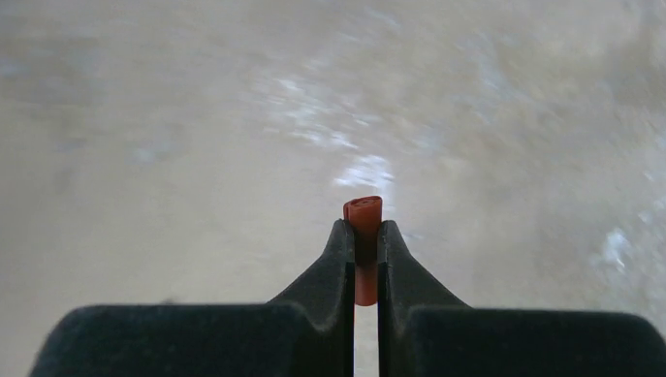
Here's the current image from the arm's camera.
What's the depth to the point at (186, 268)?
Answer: 29.3 cm.
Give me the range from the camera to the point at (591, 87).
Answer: 17.5 cm.
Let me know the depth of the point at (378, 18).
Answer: 20.8 cm.
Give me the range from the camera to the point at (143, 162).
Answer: 28.9 cm.
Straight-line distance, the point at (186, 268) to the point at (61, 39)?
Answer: 17.7 cm.
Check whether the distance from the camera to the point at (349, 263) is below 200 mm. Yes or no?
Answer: Yes.
